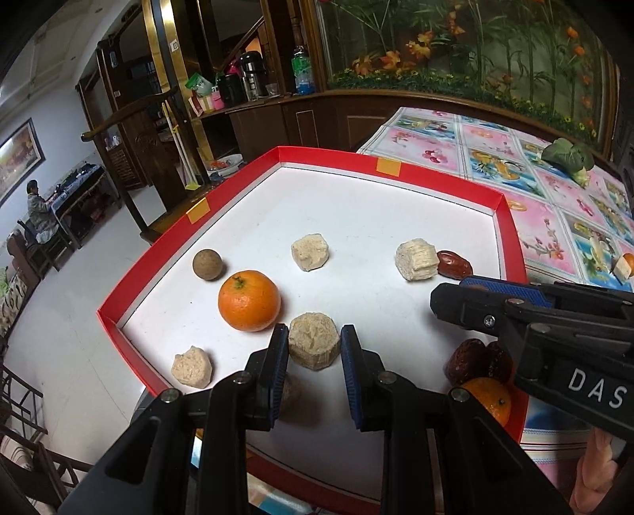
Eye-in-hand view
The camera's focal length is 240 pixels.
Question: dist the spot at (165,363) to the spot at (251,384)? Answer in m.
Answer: 0.093 m

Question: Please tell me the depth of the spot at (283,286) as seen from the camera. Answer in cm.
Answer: 15.7 cm

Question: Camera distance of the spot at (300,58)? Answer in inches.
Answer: 37.8 in

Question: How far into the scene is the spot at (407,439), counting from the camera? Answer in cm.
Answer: 4.9 cm

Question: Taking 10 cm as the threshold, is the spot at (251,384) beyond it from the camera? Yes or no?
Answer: no

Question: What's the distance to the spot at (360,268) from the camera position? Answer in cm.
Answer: 16.1 cm

